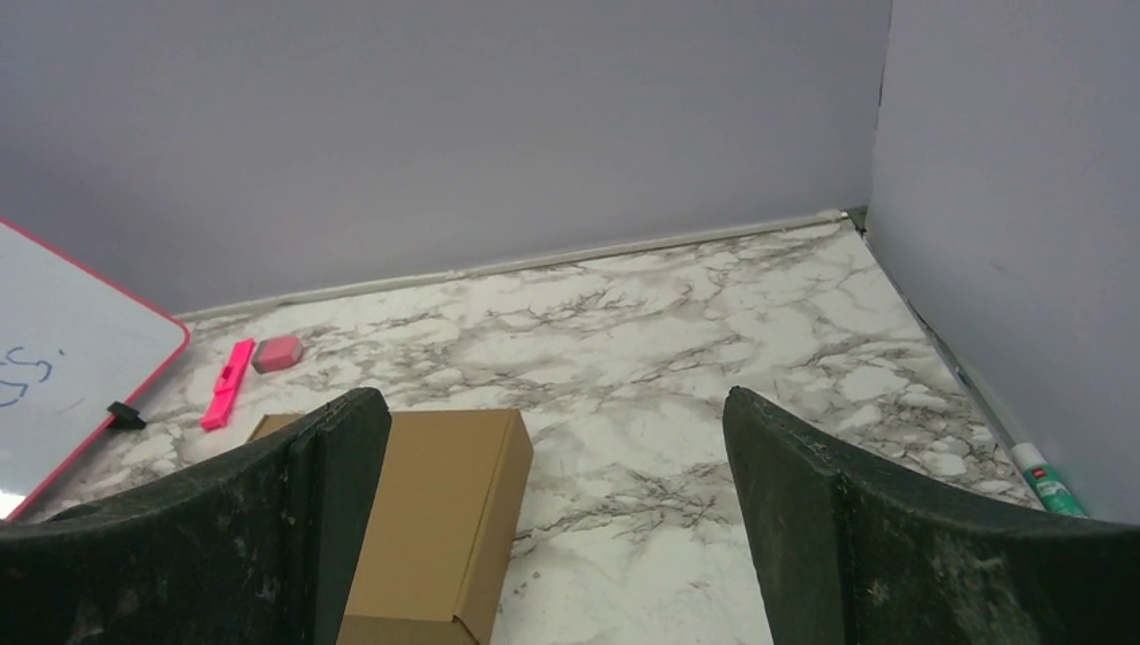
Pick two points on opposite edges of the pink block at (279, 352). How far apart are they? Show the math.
Physical size ≈ 6.0 cm
Endpoints: (252, 359), (302, 347)
Size in pixels = √((302 − 252)² + (359 − 347)²) = 51 px
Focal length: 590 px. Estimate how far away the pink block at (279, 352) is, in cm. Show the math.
Depth = focal length × physical size ÷ size in pixels = 590 × 6.0 ÷ 51 = 69.4 cm
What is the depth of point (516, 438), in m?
0.497
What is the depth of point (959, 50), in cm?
50.4
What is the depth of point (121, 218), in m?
0.792
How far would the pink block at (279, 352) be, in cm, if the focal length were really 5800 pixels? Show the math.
Depth = focal length × physical size ÷ size in pixels = 5800 × 6.0 ÷ 51 = 682.4 cm
